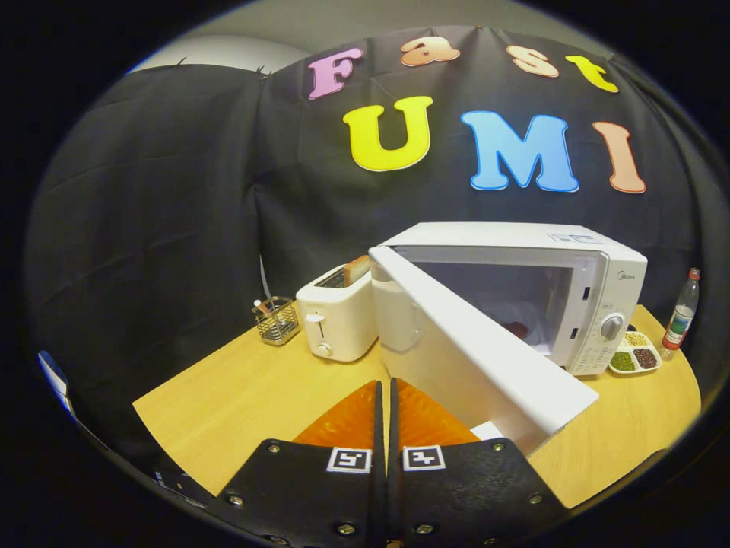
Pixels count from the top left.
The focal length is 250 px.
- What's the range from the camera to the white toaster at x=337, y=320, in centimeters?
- That's 43.0 cm.
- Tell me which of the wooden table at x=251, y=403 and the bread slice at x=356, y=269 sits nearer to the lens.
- The wooden table is closest.
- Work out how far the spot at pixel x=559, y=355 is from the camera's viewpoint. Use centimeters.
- Looks like 28.3 cm.
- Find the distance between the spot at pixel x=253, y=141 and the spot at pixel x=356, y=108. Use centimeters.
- 47.4 cm
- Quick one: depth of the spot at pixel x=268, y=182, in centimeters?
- The camera is 89.9 cm from the spot at pixel x=268, y=182.
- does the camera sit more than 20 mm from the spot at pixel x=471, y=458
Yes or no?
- Yes
